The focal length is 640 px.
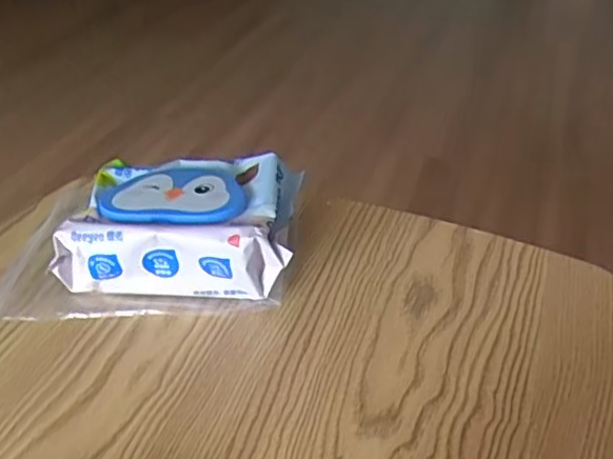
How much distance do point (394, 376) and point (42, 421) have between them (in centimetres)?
22.5

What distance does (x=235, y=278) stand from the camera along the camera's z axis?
1.498ft

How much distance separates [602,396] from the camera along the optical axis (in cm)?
40.6

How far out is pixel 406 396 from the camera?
407 millimetres

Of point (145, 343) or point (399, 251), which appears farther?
point (399, 251)

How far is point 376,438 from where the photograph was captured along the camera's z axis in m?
0.383

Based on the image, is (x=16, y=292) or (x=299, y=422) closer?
(x=299, y=422)

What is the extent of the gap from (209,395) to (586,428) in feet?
0.765

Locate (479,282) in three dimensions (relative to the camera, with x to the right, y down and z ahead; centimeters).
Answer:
(13.3, 4.1, 49.1)

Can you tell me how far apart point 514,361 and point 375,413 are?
105 mm

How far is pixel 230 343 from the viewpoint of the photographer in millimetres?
448

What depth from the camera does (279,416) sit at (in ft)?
1.306

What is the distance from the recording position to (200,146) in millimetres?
2102

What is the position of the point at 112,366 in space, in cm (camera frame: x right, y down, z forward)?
(-13.2, 9.4, 43.6)

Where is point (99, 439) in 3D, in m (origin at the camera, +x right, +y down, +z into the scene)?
(-0.126, 0.128, 0.389)

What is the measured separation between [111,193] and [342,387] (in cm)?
23.1

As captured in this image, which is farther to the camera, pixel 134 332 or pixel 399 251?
pixel 399 251

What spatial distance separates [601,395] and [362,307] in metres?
0.167

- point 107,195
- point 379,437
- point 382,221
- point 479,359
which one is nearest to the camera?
point 379,437

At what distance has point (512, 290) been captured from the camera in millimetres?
484

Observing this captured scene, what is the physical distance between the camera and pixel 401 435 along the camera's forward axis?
0.385 metres

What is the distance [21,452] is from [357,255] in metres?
0.277

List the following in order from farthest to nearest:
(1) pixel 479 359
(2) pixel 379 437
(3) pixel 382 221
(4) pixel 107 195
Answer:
(3) pixel 382 221 → (4) pixel 107 195 → (1) pixel 479 359 → (2) pixel 379 437
